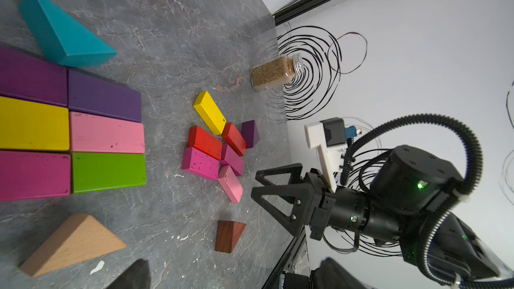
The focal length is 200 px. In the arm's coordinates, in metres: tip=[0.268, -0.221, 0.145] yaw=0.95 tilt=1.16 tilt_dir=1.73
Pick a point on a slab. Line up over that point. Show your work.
Slab: pixel (10, 79)
Going straight down, the gripper lands at: (112, 244)
Offset right in the image ≈ -0.068 m
Offset up in the image ≈ 0.100 m
Image right, in the arm's axes = (cos(yaw), sin(yaw)) = (cos(0.95), sin(0.95)) = (0.582, 0.813)
Image up, in the arm's axes = (-sin(yaw), cos(yaw)) = (-0.813, 0.582)
Move = offset right × image right + offset up × image up = -0.068 × (0.582, 0.813) + 0.100 × (-0.813, 0.582) = (-0.121, 0.003) m
Goal = tip + move = (0.268, -0.221) + (-0.121, 0.003) = (0.147, -0.218) m
Length of the move = √((-0.121)² + 0.003²) = 0.121 m
Lined up already (within 0.02 m)? 0.121 ≥ 0.02, so no
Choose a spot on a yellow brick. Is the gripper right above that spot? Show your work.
Yellow brick: pixel (204, 105)
Going straight down, the gripper lands at: (112, 244)
Offset right in the image ≈ 0.115 m
Offset up in the image ≈ 0.160 m
Image right, in the arm's axes = (cos(yaw), sin(yaw)) = (cos(0.95), sin(0.95)) = (0.582, 0.813)
Image up, in the arm's axes = (-sin(yaw), cos(yaw)) = (-0.813, 0.582)
Move = offset right × image right + offset up × image up = 0.115 × (0.582, 0.813) + 0.160 × (-0.813, 0.582) = (-0.063, 0.187) m
Goal = tip + move = (0.268, -0.221) + (-0.063, 0.187) = (0.205, -0.034) m
Length of the move = √((-0.063)² + 0.187²) = 0.197 m
Lined up (within 0.02 m)? 0.197 ≥ 0.02, so no
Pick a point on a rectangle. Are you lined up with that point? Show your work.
Rectangle: pixel (32, 122)
Going straight down, the gripper lands at: (112, 244)
Offset right in the image ≈ -0.054 m
Offset up in the image ≈ 0.078 m
Image right, in the arm's axes = (cos(yaw), sin(yaw)) = (cos(0.95), sin(0.95)) = (0.582, 0.813)
Image up, in the arm's axes = (-sin(yaw), cos(yaw)) = (-0.813, 0.582)
Move = offset right × image right + offset up × image up = -0.054 × (0.582, 0.813) + 0.078 × (-0.813, 0.582) = (-0.095, 0.001) m
Goal = tip + move = (0.268, -0.221) + (-0.095, 0.001) = (0.173, -0.220) m
Length of the move = √((-0.095)² + 0.001²) = 0.095 m
Lined up (within 0.02 m)? 0.095 ≥ 0.02, so no
